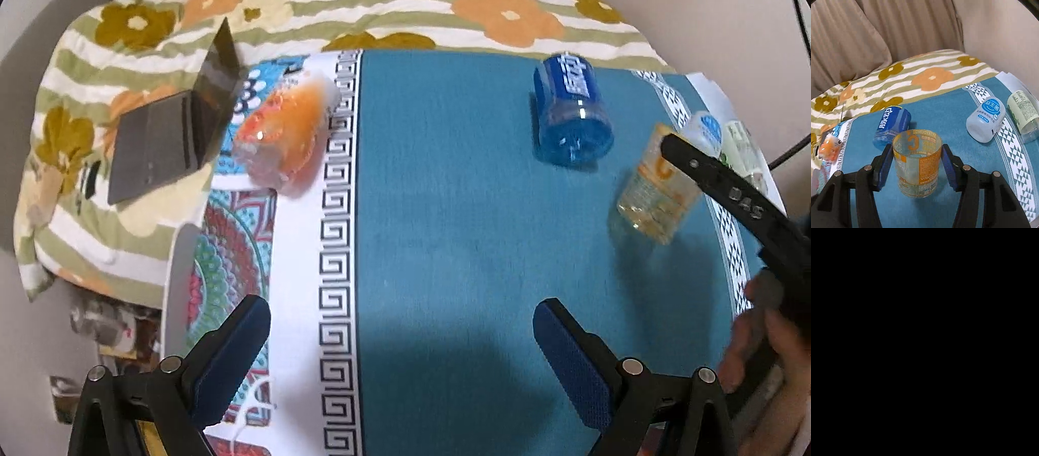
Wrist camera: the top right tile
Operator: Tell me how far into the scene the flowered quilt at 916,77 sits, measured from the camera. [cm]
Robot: Roughly 75.3 centimeters from the viewpoint.
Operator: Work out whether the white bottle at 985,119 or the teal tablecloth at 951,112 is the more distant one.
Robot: The teal tablecloth, it's more distant.
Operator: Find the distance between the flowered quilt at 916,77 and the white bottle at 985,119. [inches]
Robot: About 26.6 inches, straight-line.
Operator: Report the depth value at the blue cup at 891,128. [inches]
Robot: It's roughly 7.3 inches from the lens.
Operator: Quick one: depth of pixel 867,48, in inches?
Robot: It's roughly 35.9 inches from the lens.
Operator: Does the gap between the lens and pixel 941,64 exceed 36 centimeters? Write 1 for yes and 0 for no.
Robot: 1
